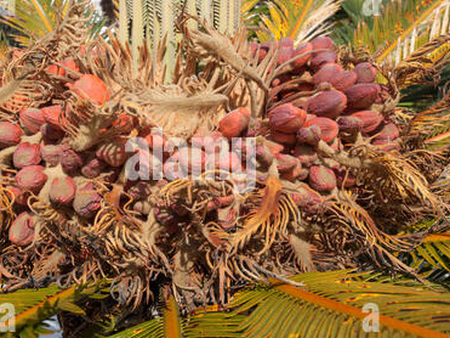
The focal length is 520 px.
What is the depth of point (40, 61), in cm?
48.1
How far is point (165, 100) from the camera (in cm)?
43.9
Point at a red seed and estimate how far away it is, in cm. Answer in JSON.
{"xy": [326, 103], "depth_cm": 47.7}
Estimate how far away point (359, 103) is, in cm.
49.4
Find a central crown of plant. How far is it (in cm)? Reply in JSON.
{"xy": [208, 124], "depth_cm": 46.6}
